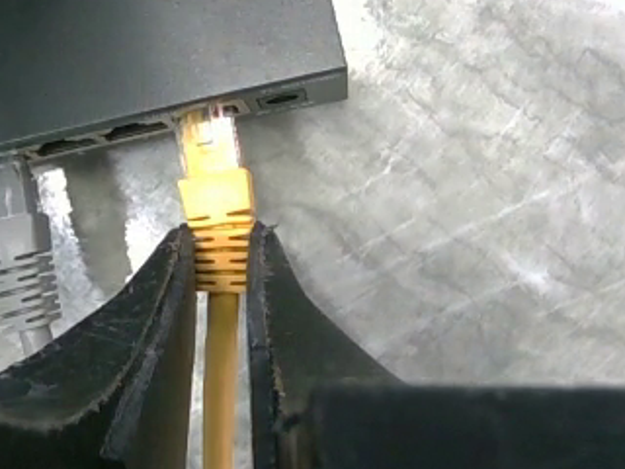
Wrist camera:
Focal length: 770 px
<question>Need the farther of pixel (x=204, y=188) and pixel (x=434, y=159) from the camera.</question>
<answer>pixel (x=434, y=159)</answer>
<question>Check which of the plug located at (x=215, y=188) and pixel (x=557, y=342) is farther from the camera.</question>
<answer>pixel (x=557, y=342)</answer>
<question>What's the distance between pixel (x=553, y=16) and the plug located at (x=215, y=188)? Say it as you would aloud.</question>
<answer>eighty-six millimetres</answer>
<question>am i right that pixel (x=553, y=16) is further from camera than pixel (x=192, y=149)</question>
<answer>yes</answer>
